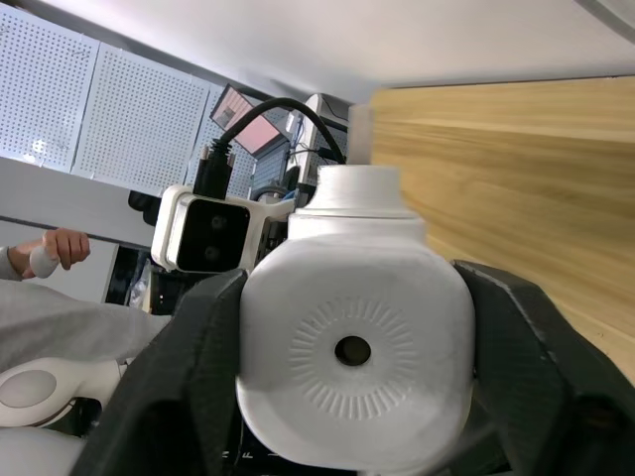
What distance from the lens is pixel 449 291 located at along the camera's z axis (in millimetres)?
86

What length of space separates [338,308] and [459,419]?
37 millimetres

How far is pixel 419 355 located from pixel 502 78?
458mm

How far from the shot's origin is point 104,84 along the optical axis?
1.223 meters

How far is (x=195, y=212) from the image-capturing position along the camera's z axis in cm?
22.1

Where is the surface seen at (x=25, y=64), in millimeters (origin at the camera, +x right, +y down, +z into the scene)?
(-889, -523, 1144)

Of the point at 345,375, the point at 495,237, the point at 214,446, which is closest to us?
the point at 214,446

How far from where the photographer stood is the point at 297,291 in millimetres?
87

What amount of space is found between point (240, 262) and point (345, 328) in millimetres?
165

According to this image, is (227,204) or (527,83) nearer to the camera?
(227,204)

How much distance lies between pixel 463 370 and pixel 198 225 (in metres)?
0.175

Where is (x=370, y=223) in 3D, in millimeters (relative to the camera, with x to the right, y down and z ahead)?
(12, -3, 93)

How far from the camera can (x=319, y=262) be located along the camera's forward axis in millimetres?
87

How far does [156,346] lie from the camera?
0.068 m

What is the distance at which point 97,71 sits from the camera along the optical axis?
120.4 cm

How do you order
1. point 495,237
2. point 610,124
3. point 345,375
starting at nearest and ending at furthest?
point 345,375 → point 610,124 → point 495,237

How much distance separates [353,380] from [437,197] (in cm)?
42.3

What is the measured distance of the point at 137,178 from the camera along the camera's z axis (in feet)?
4.541

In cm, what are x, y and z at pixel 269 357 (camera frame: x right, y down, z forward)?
(-1.2, 2.8, 8.9)

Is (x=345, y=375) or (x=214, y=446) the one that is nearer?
(x=214, y=446)

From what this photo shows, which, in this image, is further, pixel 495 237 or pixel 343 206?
pixel 495 237

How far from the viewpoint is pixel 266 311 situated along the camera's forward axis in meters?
0.088
